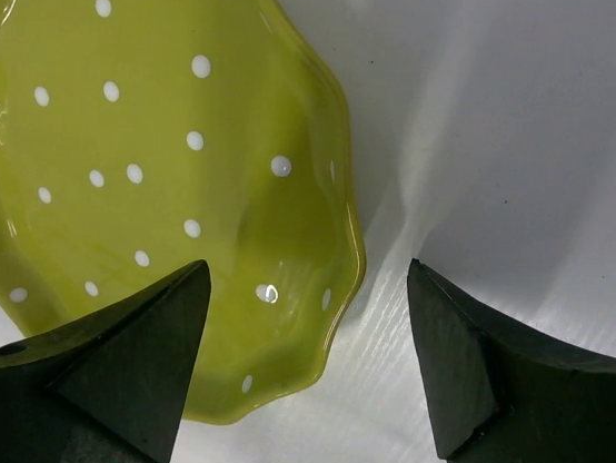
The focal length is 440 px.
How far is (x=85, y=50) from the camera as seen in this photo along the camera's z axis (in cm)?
16.1

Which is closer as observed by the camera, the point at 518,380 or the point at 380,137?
the point at 518,380

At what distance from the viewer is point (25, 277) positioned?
0.698 ft

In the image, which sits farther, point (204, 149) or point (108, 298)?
point (108, 298)

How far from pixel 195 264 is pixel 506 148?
103 mm

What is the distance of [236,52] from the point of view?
0.140 m

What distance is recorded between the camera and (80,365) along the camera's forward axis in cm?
7.4

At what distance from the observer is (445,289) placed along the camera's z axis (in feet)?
0.373

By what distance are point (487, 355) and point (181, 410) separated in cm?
8.8

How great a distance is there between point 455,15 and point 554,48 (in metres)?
0.029

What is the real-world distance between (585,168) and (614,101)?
0.063ft

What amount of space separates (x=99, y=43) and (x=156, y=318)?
4.36 inches

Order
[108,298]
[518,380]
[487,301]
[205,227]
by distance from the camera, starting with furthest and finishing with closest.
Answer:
1. [108,298]
2. [205,227]
3. [487,301]
4. [518,380]

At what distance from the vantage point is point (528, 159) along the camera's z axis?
126 mm

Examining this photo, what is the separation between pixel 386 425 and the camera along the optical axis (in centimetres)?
17.9

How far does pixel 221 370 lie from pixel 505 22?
165mm

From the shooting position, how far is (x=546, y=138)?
12.3 centimetres

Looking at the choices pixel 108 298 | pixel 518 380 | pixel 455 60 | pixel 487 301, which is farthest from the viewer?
pixel 108 298

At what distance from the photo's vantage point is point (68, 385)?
71 mm

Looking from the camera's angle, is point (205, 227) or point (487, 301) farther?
point (205, 227)

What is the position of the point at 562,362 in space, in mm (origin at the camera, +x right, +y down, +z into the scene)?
(40, 21, 67)

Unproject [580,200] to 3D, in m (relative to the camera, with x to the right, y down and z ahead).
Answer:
(0.080, -0.009, 0.125)

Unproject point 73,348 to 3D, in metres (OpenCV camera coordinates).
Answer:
(-0.041, 0.020, 0.078)
